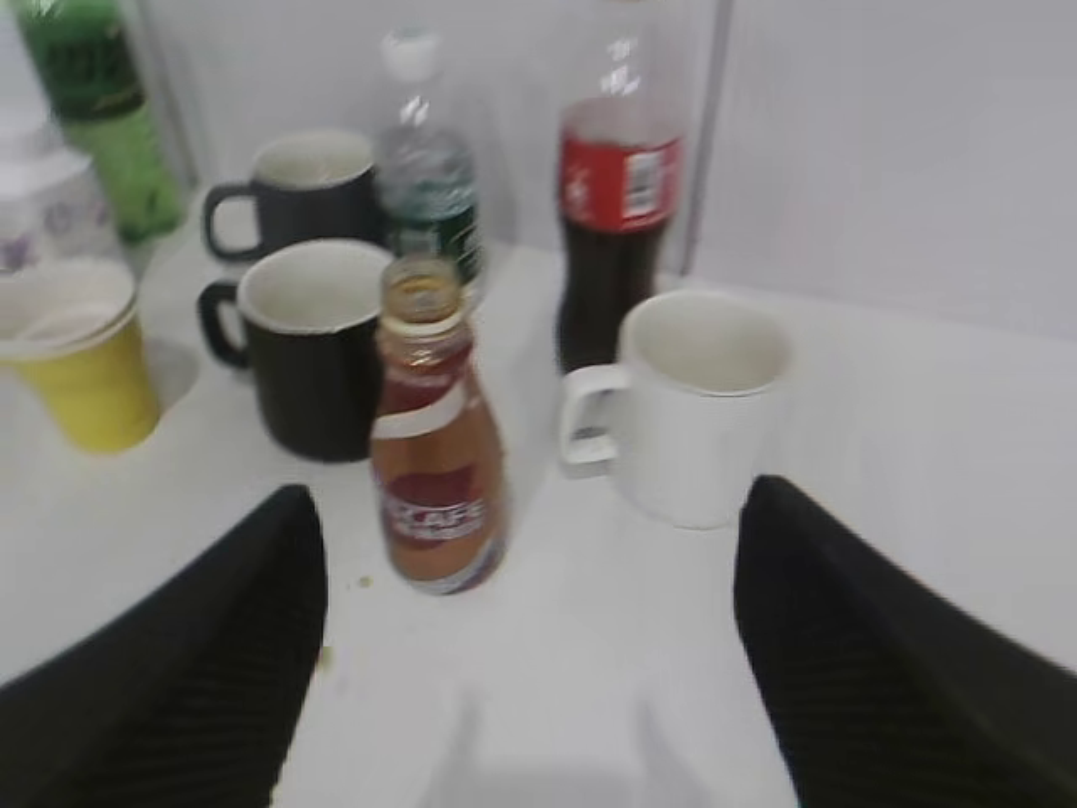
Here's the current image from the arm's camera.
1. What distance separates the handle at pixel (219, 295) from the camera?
432 millimeters.
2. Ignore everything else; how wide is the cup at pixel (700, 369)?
85 millimeters.
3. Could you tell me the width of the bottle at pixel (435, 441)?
44 millimeters.
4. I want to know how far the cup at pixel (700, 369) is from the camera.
391 millimeters.
